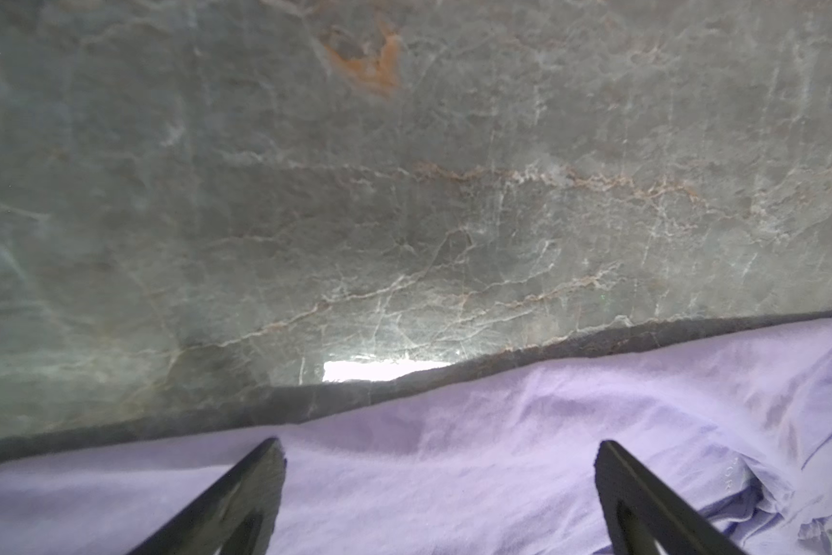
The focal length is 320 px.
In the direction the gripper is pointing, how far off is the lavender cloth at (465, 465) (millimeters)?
25 mm or so.
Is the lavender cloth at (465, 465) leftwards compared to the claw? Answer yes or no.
no
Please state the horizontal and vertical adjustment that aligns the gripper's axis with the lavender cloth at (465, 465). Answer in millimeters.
Move the gripper 13 mm right and 39 mm down.
